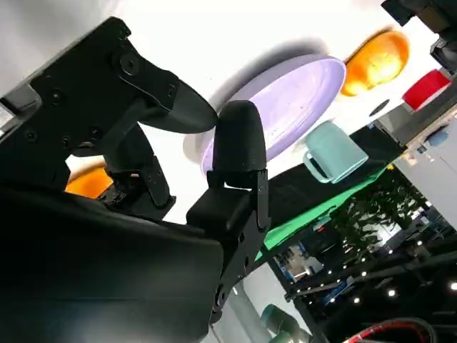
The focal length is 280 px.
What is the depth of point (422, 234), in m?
3.55
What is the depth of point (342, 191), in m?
1.04
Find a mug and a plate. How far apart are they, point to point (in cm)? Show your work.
Mug: pixel (335, 151), depth ~ 49.0 cm
Plate: pixel (293, 100), depth ~ 34.5 cm
Gap across the image ~ 11.9 cm
Depth gap = 49.0 - 34.5 = 14.5 cm
Total distance = sqrt(gap across the image**2 + depth gap**2) = sqrt(11.9**2 + 14.5**2) = 18.8 cm
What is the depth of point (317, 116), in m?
0.38
